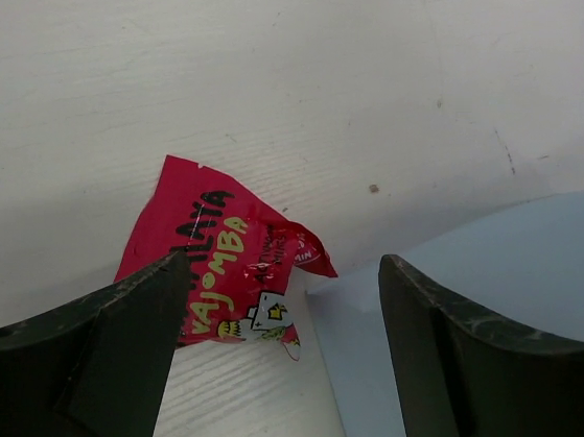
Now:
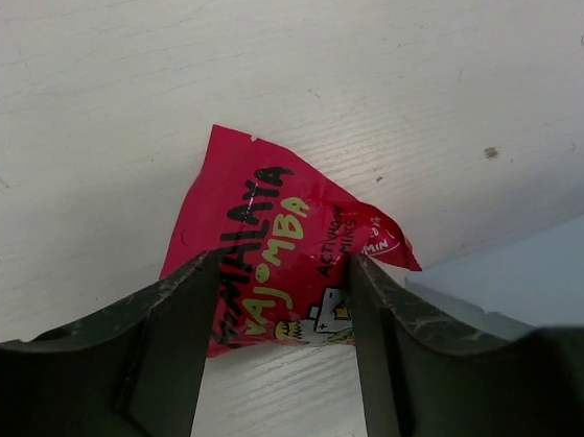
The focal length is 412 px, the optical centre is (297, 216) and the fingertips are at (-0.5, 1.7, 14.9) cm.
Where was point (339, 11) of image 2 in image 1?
[251, 71]
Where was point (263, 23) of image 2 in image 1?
[188, 77]
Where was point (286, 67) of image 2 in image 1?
[207, 114]
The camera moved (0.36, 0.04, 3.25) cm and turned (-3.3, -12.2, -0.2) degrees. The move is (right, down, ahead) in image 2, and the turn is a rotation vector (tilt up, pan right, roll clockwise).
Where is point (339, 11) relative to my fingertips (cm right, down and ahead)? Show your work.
Same point in image 1: (251, 71)
Lens distortion: small
Corrected for the turn = (251, 71) rotated by (3.3, 12.2, 0.2) degrees = (340, 44)
Parallax in y = 44 - 11 = 33 px
Pixels from centre = 44 - 216 = -172 px
Depth = (focal length * move down - pixels from centre * move ahead) / parallax = (412 * 0.04 - (-172) * 3.25) / 33 = (16.48 - (-559)) / 33 = 575.48 / 33 = 17.4 cm
Right of the camera = (x - centre x) * depth / focal length = (339 - 297) * 17.4 / 412 = 1.8 cm
Down from the camera = (y - centre y) * depth / focal length = (11 - 216) * 17.4 / 412 = -8.7 cm
From the fingertips = (right, down, depth) - fingertips = (1.8, -8.7, 17.4) - (-0.5, 1.7, 14.9) = (2.3, -10.4, 2.5) cm
Would the fingertips close on that exact spot? no
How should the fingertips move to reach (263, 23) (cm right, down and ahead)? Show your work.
Same point in image 1: (188, 77)
Lens distortion: small
Corrected for the turn = (188, 77) rotated by (3.3, 12.2, 0.2) degrees = (277, 55)
Parallax in y = 55 - 23 = 32 px
Pixels from centre = 55 - 216 = -161 px
Depth = (focal length * move down - pixels from centre * move ahead) / parallax = (412 * 0.04 - (-161) * 3.25) / 32 = (16.48 - (-523.25)) / 32 = 539.73 / 32 = 16.9 cm
Right of the camera = (x - centre x) * depth / focal length = (263 - 297) * 16.9 / 412 = -1.4 cm
Down from the camera = (y - centre y) * depth / focal length = (23 - 216) * 16.9 / 412 = -7.9 cm
From the fingertips = (right, down, depth) - fingertips = (-1.4, -7.9, 16.9) - (-0.5, 1.7, 14.9) = (-0.9, -9.6, 2.0) cm
Would the fingertips close on that exact spot? no
